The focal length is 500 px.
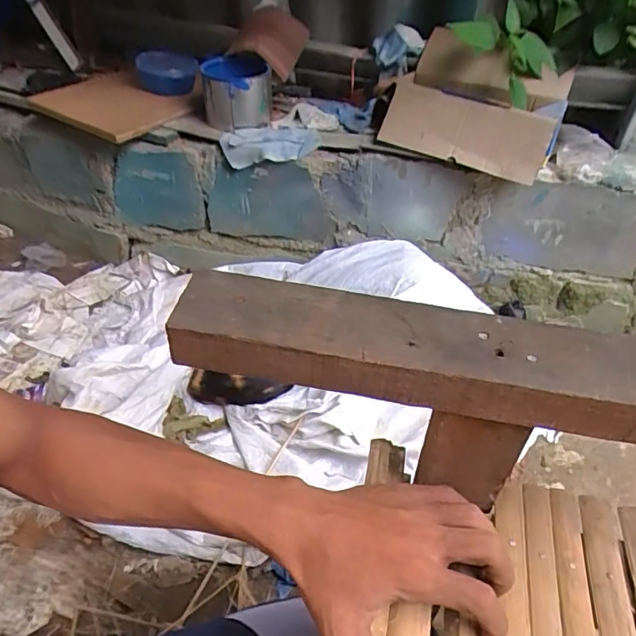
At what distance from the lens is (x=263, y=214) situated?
44.85 inches

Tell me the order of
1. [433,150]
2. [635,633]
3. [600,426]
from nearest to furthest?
[600,426]
[635,633]
[433,150]

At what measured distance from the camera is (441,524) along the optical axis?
325 mm

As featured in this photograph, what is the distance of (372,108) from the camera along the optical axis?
105.2 cm

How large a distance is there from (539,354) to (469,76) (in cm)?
108.8

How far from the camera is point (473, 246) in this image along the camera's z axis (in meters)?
1.126

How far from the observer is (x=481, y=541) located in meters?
0.313

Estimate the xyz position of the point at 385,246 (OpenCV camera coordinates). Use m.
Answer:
(0.145, -0.154, 1.074)

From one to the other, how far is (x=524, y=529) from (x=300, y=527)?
0.168 meters

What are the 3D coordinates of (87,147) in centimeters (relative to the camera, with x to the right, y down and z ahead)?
(-51.9, -38.4, 112.1)

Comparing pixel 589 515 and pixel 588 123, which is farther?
pixel 588 123

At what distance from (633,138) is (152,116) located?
3.495ft

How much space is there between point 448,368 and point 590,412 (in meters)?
0.083

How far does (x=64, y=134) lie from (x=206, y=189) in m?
0.355

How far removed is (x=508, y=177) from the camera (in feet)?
3.272

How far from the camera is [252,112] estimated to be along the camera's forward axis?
1.063 metres

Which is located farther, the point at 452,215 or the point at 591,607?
the point at 452,215

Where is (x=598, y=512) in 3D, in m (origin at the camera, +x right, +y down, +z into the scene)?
(0.211, 0.146, 0.373)

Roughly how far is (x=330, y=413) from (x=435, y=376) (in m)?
0.611

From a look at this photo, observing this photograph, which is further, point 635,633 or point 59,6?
point 59,6

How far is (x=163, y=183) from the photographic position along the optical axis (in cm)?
111.2

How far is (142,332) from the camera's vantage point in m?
1.107

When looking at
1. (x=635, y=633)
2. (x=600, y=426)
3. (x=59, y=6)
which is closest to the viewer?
(x=600, y=426)
